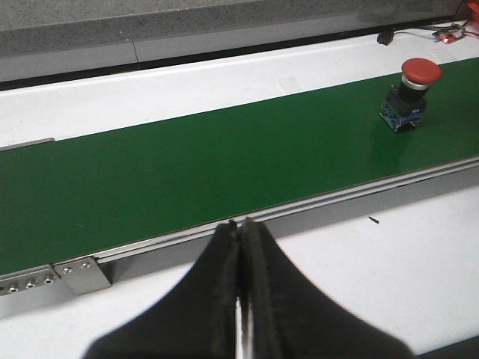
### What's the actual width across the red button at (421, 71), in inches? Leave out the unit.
1.4

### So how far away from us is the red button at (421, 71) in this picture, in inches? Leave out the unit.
14.4

